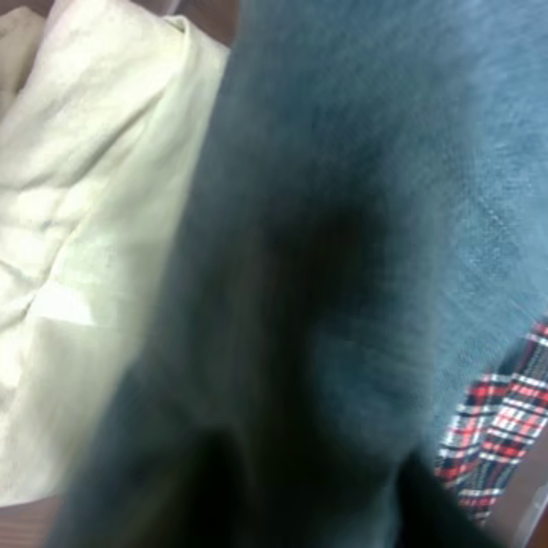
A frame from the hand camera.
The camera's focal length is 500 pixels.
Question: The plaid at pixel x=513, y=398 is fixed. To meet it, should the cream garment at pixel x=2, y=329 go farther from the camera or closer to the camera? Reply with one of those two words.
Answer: Farther.

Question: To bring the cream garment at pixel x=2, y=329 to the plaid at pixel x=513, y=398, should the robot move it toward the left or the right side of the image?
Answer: Right.

